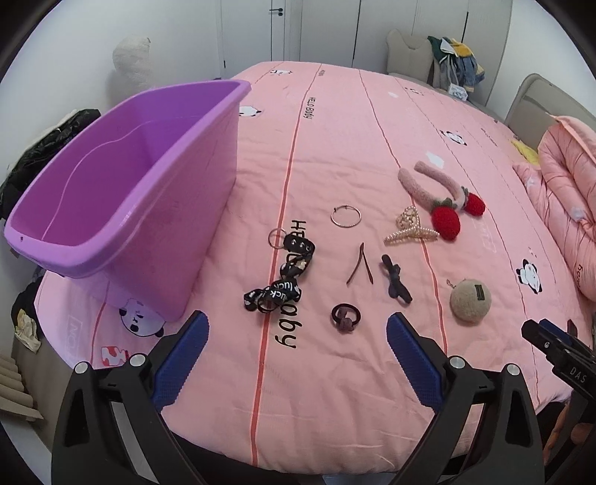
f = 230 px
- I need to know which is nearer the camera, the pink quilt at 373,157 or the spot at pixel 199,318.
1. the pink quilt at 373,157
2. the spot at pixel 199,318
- 2
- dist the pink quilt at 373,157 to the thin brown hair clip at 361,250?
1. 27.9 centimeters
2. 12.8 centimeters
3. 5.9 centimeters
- 1
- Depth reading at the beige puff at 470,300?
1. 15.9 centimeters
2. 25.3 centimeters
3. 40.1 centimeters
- 2
